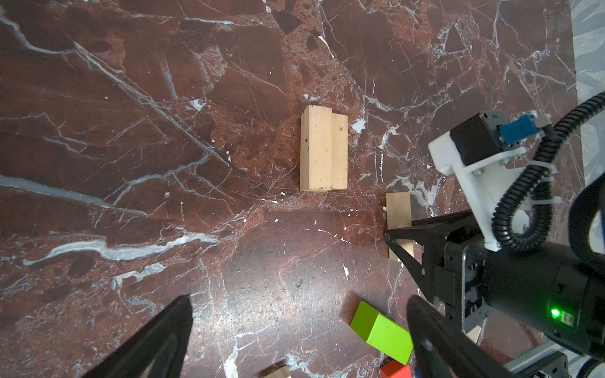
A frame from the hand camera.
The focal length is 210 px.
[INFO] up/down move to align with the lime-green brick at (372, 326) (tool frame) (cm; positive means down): +12.5
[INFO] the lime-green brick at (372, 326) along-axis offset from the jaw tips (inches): 2.8
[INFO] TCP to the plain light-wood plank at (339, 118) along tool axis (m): 0.172
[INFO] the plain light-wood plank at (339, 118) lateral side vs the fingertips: right
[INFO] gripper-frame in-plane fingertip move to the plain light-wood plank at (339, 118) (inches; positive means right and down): +1.7, -1.9
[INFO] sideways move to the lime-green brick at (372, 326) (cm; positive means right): +7.4
